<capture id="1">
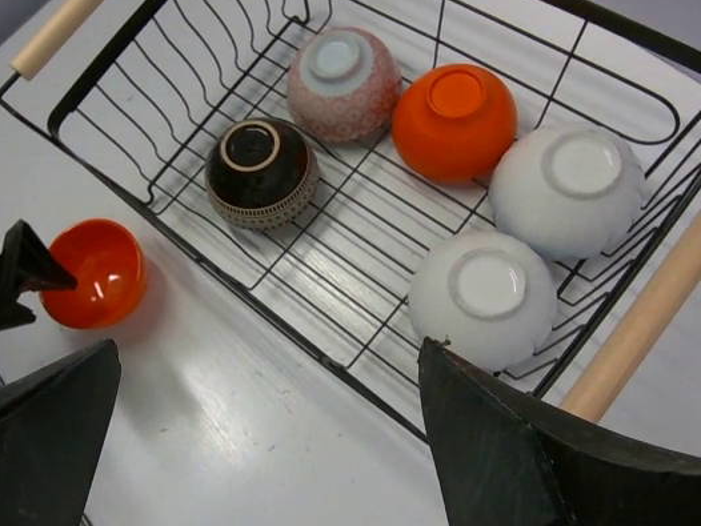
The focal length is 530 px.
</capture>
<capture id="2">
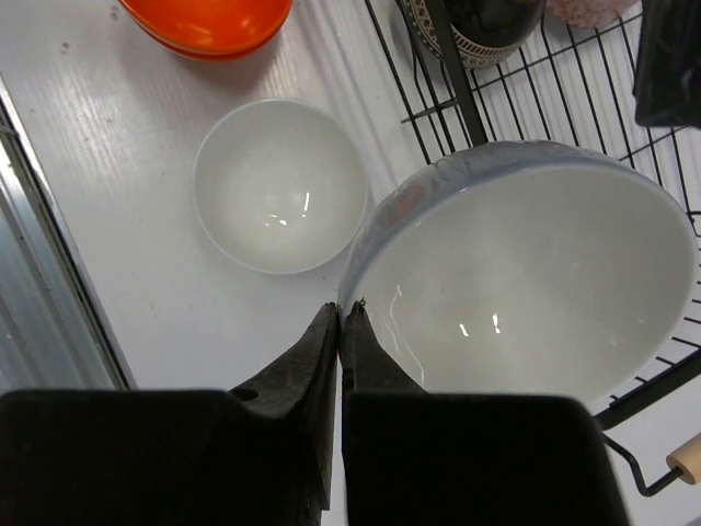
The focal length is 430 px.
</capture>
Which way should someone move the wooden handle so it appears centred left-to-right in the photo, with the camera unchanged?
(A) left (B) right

(A) left

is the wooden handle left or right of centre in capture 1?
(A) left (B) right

(B) right

